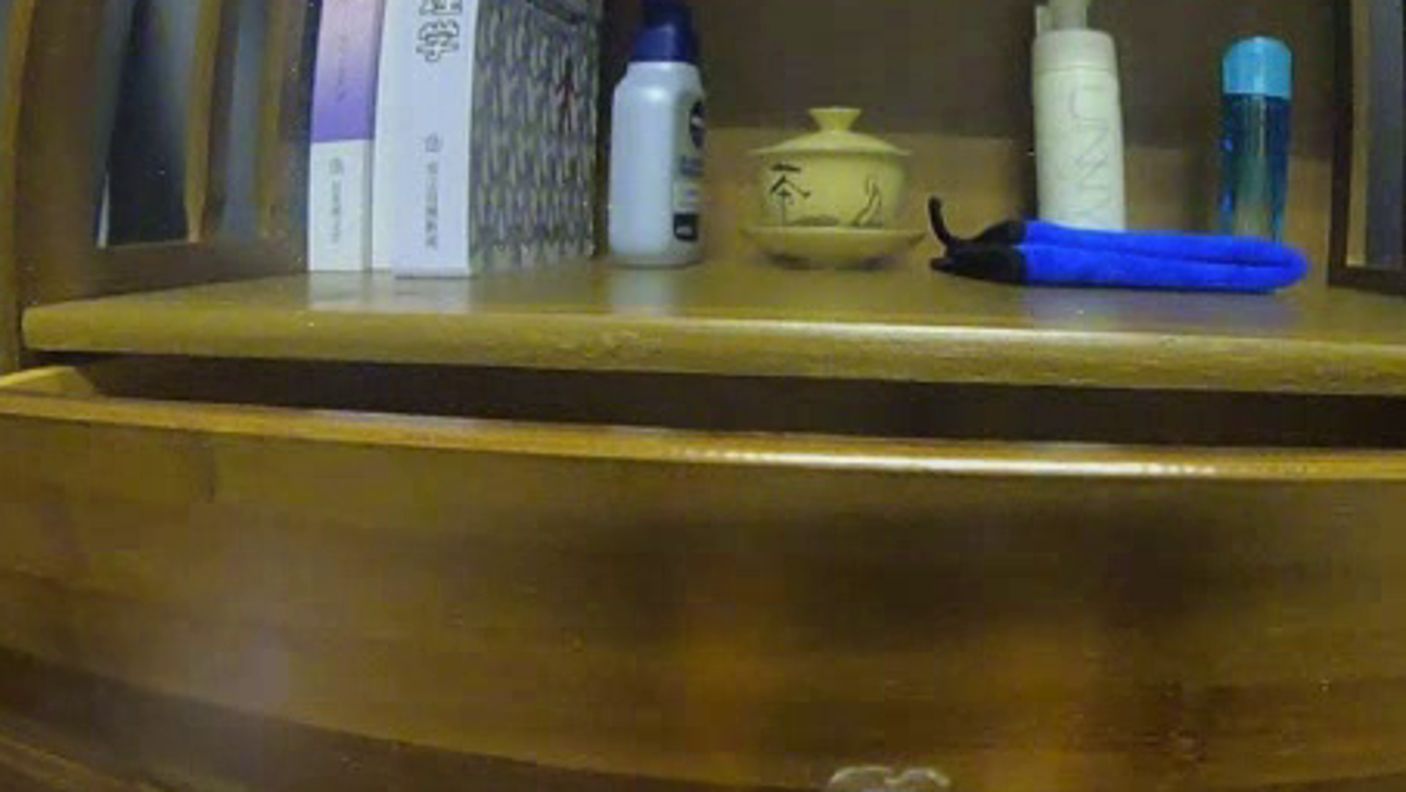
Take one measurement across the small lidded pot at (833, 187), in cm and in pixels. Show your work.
Physical span ≈ 6.2 cm
Edge pixels: (755, 189), (907, 189)
Span in pixels = 907 − 755 = 152 px
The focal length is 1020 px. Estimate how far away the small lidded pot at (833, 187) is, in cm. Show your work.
Depth = focal length × physical span / span in pixels = 1020 × 6.2 / 152 = 41.6 cm
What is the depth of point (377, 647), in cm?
14.0
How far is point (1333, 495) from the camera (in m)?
0.13
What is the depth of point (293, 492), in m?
0.14
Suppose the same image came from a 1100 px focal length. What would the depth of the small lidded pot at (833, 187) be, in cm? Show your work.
Depth = focal length × physical span / span in pixels = 1100 × 6.2 / 152 = 44.9 cm
